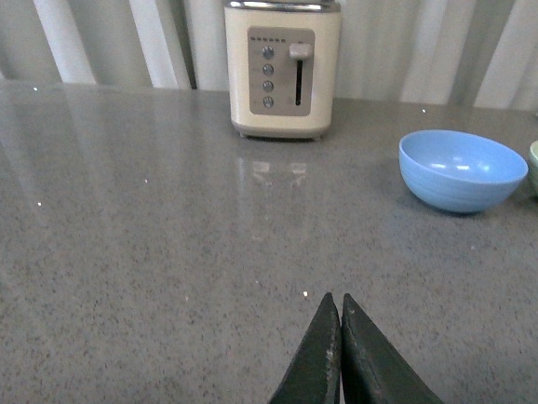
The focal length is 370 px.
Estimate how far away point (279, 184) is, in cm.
44.4
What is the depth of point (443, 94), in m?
0.74
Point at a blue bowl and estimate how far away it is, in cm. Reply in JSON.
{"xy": [463, 169], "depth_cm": 44.9}
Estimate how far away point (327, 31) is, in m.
0.46
